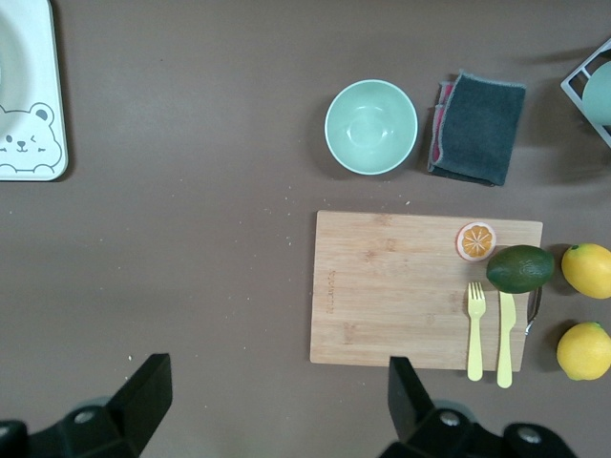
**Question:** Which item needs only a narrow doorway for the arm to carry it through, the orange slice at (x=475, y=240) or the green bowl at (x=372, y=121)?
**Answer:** the orange slice

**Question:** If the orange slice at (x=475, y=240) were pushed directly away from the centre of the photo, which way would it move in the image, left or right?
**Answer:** right

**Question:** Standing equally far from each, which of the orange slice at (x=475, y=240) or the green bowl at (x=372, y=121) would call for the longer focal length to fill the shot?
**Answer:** the orange slice

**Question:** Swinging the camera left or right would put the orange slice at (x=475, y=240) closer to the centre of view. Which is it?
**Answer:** right

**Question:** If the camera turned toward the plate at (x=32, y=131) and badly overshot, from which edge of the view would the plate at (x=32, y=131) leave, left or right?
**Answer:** right

